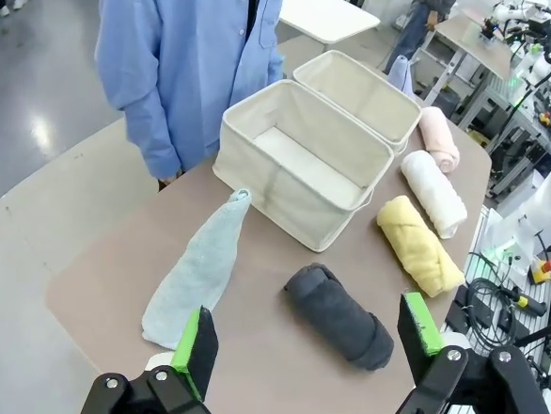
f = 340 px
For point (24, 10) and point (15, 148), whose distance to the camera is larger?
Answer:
point (24, 10)
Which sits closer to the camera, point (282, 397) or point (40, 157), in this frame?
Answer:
point (282, 397)
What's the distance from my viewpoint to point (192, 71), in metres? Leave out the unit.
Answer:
0.667
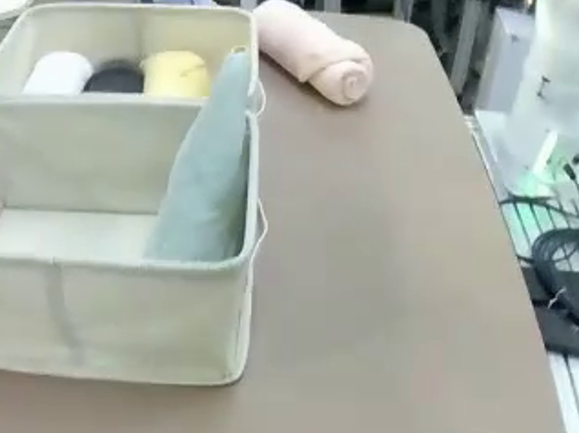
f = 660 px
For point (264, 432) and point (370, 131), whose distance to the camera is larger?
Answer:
point (370, 131)
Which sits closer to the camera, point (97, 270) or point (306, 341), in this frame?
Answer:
point (97, 270)
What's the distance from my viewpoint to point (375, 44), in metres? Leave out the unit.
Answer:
1.053
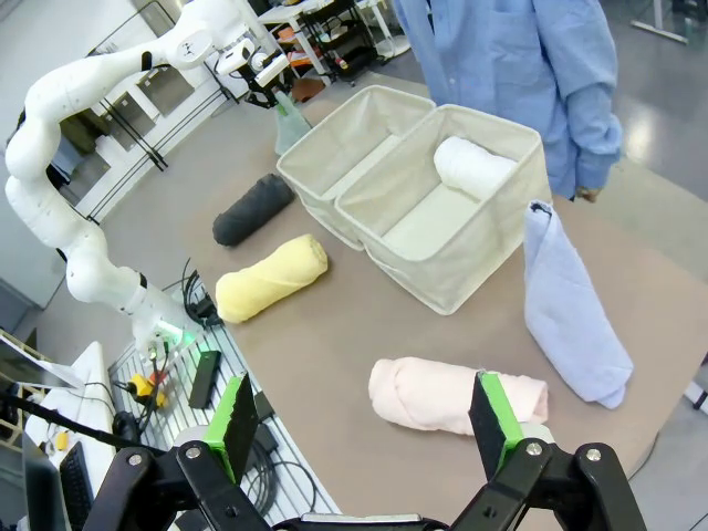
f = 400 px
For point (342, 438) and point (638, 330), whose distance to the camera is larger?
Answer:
point (342, 438)
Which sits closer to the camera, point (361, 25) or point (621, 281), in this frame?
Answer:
point (621, 281)
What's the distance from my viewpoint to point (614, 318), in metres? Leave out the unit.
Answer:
0.479
